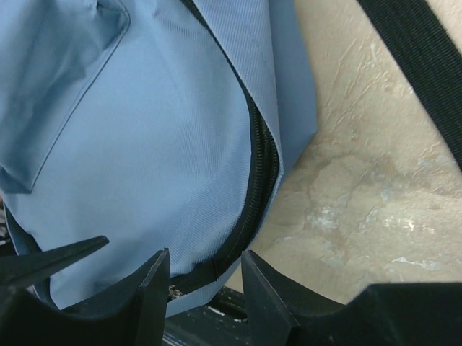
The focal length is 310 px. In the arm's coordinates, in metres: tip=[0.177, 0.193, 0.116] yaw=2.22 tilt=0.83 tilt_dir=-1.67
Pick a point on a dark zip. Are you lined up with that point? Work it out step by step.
Dark zip: at (208, 270)
Going straight down, the gripper lands at: (233, 238)
Offset right in the picture: about -0.014 m
Offset up in the picture: about -0.022 m
Picture right, in the arm's axes = (cos(yaw), sin(yaw)) = (cos(2.22), sin(2.22)) = (-0.605, 0.797)
Picture up, in the arm's axes = (-sin(yaw), cos(yaw)) = (-0.797, -0.605)
Move = offset right * picture right + offset up * picture up = -0.014 * (-0.605, 0.797) + (-0.022) * (-0.797, -0.605) = (0.026, 0.002) m
Goal = tip + move = (0.177, 0.193) + (0.026, 0.002) = (0.203, 0.195) m
Length of the move = sqrt(0.026^2 + 0.002^2) = 0.026 m
Lined up (within 0.02 m)? 0.026 >= 0.02, so no
